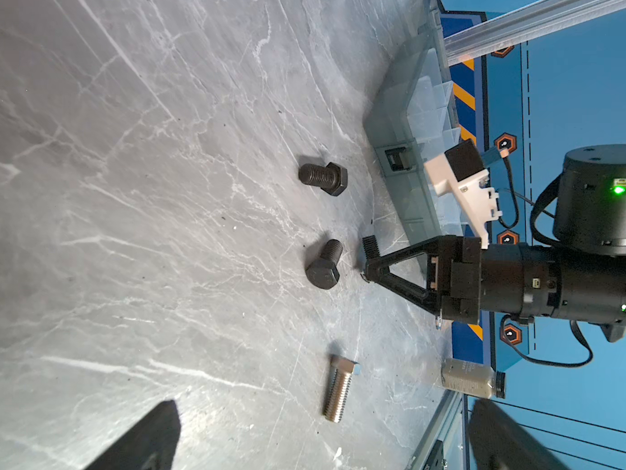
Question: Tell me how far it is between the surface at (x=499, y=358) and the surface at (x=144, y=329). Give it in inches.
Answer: Approximately 29.8in

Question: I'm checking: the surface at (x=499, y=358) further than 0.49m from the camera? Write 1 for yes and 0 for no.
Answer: 1

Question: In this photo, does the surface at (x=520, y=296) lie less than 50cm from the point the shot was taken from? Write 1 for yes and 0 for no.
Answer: 1

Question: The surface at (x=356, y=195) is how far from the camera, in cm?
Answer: Approximately 31.8cm

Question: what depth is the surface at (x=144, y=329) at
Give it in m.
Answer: Approximately 0.149m

